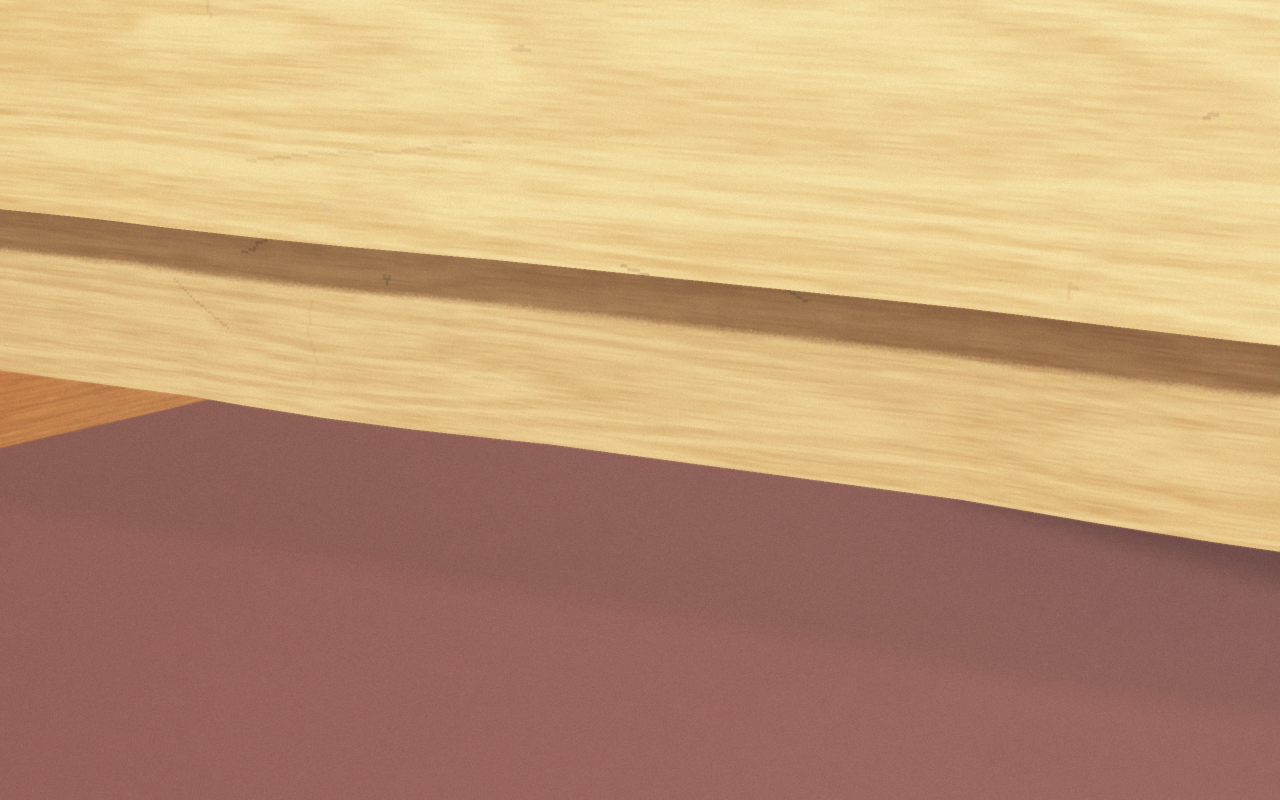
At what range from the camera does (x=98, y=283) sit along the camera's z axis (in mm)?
266

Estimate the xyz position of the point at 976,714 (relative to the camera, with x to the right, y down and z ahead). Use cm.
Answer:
(8.2, 7.6, 40.1)

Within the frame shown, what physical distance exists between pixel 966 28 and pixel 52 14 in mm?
128

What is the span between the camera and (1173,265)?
7.62 inches

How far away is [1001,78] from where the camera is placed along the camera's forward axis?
19.5cm

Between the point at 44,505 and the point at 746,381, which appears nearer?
the point at 746,381

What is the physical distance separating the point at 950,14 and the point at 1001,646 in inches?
10.70

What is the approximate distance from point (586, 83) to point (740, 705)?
0.737ft

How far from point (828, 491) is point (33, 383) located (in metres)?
2.925

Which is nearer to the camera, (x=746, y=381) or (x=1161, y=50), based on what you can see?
(x=1161, y=50)

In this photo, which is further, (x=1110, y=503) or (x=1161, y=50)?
(x=1110, y=503)

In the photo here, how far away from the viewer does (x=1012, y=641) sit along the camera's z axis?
44.0 cm

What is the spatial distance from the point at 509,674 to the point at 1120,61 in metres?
0.264

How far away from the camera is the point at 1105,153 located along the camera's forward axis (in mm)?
193

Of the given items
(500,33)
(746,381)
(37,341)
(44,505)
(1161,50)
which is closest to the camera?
(1161,50)

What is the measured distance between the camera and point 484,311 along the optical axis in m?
0.246

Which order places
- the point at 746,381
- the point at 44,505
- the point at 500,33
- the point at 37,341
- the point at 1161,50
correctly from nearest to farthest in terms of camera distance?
the point at 1161,50, the point at 500,33, the point at 746,381, the point at 37,341, the point at 44,505

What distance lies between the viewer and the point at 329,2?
0.219 m

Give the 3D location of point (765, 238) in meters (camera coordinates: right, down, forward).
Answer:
(0.016, -0.021, 0.210)

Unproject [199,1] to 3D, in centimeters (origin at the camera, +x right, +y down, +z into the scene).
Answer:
(-6.0, -5.4, 22.5)

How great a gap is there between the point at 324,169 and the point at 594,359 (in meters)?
0.048

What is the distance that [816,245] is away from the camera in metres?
0.208

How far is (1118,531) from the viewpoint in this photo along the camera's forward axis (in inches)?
20.31
